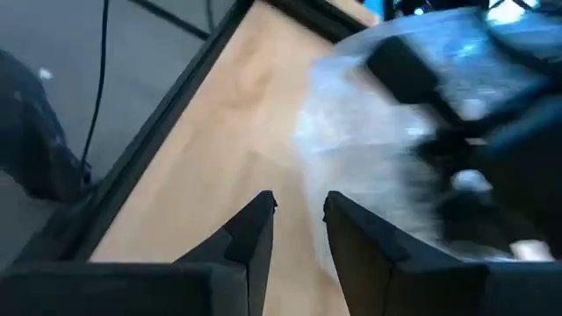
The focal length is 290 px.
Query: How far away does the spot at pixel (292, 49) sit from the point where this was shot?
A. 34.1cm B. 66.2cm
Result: A
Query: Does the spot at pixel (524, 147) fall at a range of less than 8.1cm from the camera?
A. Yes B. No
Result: B
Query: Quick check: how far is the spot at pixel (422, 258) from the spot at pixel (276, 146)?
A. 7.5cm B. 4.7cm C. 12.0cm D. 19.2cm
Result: D
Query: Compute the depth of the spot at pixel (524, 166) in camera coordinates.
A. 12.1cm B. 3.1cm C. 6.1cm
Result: A
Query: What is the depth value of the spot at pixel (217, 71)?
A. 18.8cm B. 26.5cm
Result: B
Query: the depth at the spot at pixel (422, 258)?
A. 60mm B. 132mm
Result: A
